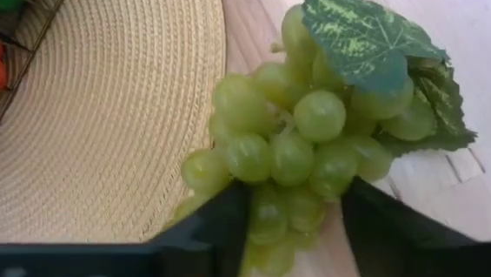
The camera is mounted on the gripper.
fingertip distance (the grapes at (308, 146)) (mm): 21
